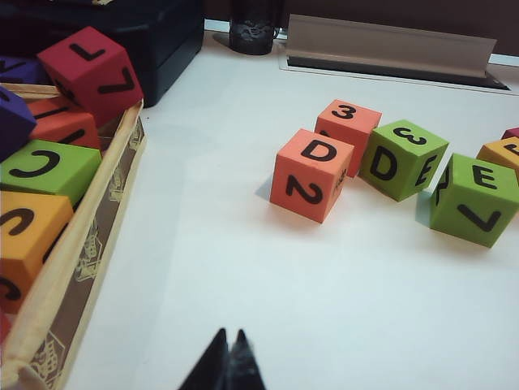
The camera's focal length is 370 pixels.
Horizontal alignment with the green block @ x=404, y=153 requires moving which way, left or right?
right
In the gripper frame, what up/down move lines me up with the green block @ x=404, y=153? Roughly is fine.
0.04 m down
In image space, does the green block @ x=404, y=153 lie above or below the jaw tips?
above
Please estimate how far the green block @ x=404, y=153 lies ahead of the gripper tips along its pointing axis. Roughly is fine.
approx. 0.23 m
